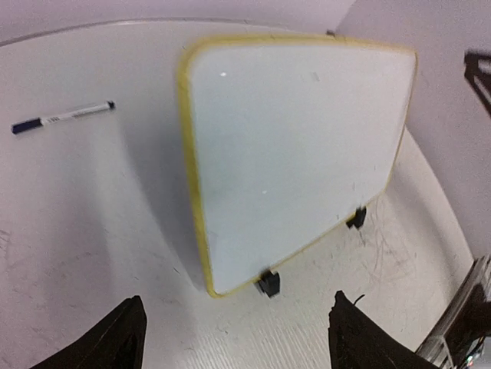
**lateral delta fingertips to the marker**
The TCP must translate sideways to align with the marker, by 25.8 cm to the left.

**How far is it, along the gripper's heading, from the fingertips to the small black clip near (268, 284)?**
The approach depth from the fingertips to the small black clip near (268, 284) is about 11.0 cm.

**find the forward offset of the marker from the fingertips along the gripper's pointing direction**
The fingertips would draw level with the marker after a forward move of 20.4 cm.

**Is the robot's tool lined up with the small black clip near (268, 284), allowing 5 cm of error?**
no

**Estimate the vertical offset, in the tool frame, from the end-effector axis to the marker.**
Relative to where the jaws point in the wrist view, the marker is 4.1 cm up.

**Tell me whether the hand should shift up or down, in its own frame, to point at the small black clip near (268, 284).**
For pointing at the small black clip near (268, 284), the required vertical shift in the gripper's own frame is down.

